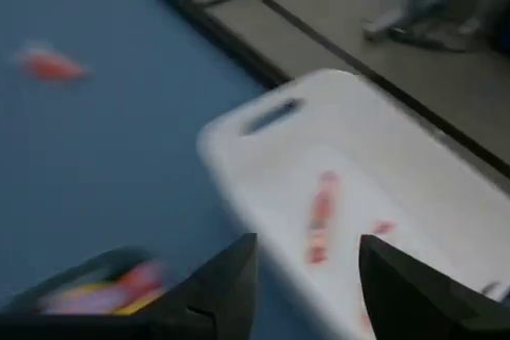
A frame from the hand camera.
**Question:** how far left-right is the white container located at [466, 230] relative to the hand
(in centimetres) Reply in plain English.
**Answer:** With respect to the gripper tips, the lateral displacement of the white container is 12.6cm right.

**Question:** What's the camera depth reading for the white container? (in centimetres) Reply in plain English.
**Answer:** The distance from the camera to the white container is 24.6cm.

